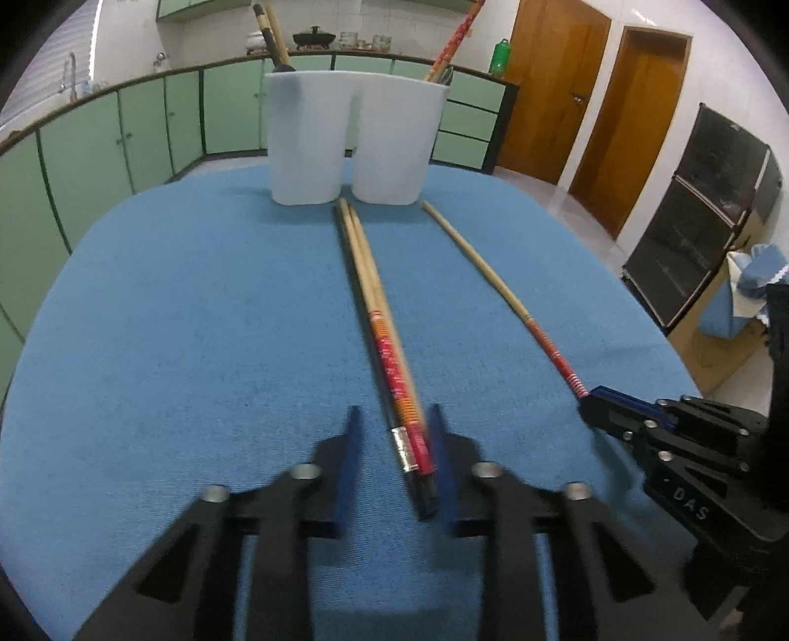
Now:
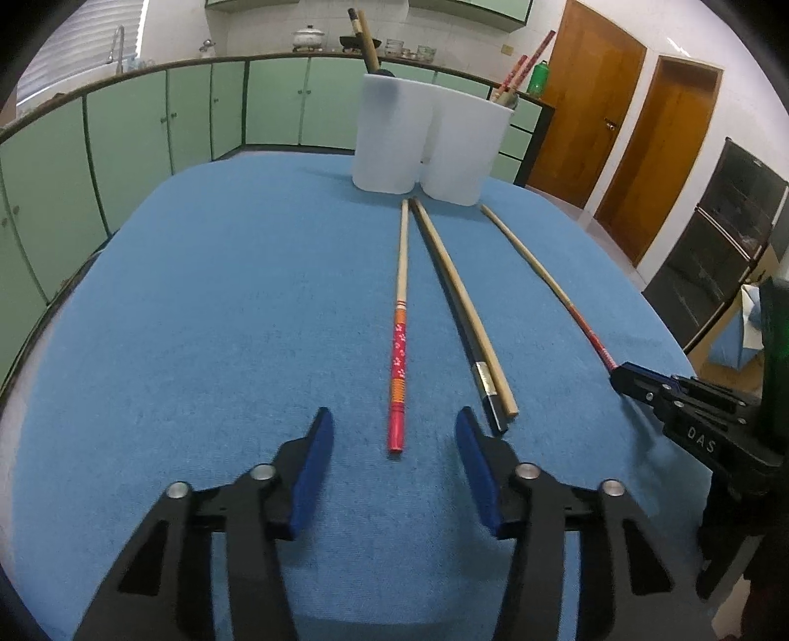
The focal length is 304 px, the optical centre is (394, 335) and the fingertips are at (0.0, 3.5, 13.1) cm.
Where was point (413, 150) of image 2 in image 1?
[333, 150]
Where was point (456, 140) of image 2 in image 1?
[385, 130]
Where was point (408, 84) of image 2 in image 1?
[314, 76]
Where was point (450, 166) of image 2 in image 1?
[381, 162]
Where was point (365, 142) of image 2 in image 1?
[277, 149]
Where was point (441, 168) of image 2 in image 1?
[369, 166]
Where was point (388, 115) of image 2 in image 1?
[297, 114]
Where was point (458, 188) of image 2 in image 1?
[393, 186]
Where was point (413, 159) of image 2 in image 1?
[335, 160]
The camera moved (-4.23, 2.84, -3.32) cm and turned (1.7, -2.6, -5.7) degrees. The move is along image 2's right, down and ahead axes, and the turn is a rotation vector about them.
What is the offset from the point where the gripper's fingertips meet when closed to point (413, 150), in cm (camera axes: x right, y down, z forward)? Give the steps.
In image 1: (333, 150)
Lens distortion: too large to triangulate
Depth by eye ≈ 24.7 cm
Right of the camera ≈ 1.9 cm
Down from the camera ≈ -17.4 cm
Offset = (right, down, depth) − fingertips = (1.9, -17.4, 24.7) − (0.0, 3.5, 13.1) = (1.9, -20.9, 11.6) cm
Between the fingers? no
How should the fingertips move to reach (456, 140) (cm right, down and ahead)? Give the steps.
In image 1: (385, 130)
Lens distortion: too large to triangulate
Depth by eye ≈ 24.0 cm
Right of the camera ≈ 6.0 cm
Down from the camera ≈ -18.5 cm
Offset = (right, down, depth) − fingertips = (6.0, -18.5, 24.0) − (0.0, 3.5, 13.1) = (6.0, -22.0, 10.9) cm
Between the fingers? no
